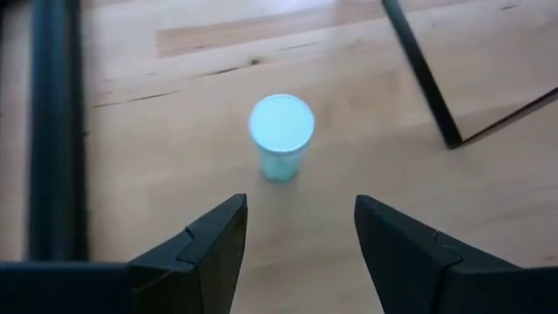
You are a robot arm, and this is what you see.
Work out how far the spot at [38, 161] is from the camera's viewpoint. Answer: 15.8 cm
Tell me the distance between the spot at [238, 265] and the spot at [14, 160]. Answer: 17.4 cm
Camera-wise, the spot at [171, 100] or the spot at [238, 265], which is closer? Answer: the spot at [238, 265]
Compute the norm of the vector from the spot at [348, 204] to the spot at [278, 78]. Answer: 9.5 cm
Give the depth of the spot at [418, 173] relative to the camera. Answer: 17.3 cm
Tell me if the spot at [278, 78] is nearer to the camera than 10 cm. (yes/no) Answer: no
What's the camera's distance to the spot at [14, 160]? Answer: 17.2 cm
